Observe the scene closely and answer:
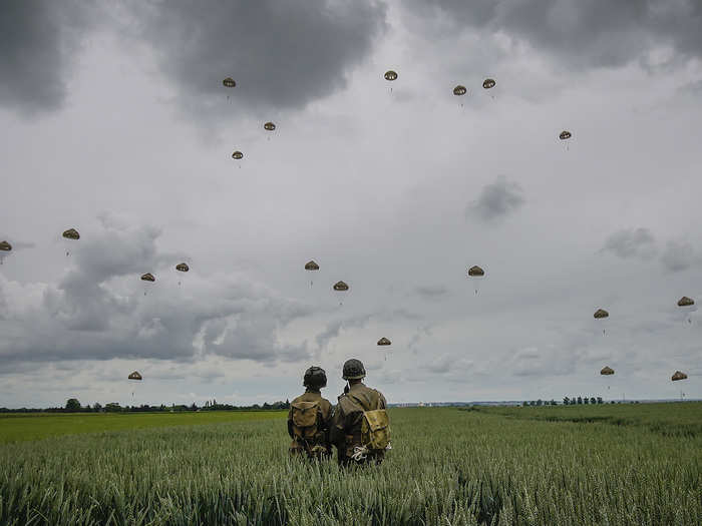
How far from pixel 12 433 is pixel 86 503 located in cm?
2554

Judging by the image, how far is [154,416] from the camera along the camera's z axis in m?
51.5

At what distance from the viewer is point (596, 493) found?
5.04 m

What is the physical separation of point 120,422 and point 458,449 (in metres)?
33.8

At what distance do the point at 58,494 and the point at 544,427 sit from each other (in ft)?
74.1

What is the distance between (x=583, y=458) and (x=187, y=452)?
10047 millimetres

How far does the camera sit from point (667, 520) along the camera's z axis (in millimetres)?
4242

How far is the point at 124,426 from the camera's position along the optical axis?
3022 centimetres

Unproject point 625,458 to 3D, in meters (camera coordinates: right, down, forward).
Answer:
(6.02, 4.29, 9.54)

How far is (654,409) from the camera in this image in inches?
1625

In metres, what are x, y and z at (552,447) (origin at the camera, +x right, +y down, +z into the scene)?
(5.72, 5.25, 12.36)

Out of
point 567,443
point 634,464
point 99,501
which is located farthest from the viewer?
point 567,443

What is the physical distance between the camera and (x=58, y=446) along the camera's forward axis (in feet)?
47.9

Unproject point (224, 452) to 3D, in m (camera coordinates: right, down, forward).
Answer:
(-3.40, 5.07, 11.63)

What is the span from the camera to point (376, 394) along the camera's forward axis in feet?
22.7

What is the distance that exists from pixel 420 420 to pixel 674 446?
2084cm

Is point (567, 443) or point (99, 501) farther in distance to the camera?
point (567, 443)

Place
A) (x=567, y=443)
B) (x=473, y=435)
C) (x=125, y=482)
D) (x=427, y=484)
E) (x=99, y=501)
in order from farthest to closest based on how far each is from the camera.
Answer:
(x=473, y=435)
(x=567, y=443)
(x=125, y=482)
(x=99, y=501)
(x=427, y=484)

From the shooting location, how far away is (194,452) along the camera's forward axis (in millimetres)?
11711

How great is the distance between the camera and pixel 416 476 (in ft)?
19.1

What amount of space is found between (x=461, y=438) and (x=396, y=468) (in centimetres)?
932

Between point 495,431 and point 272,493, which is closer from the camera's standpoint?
point 272,493

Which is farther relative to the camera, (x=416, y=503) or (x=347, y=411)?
(x=347, y=411)
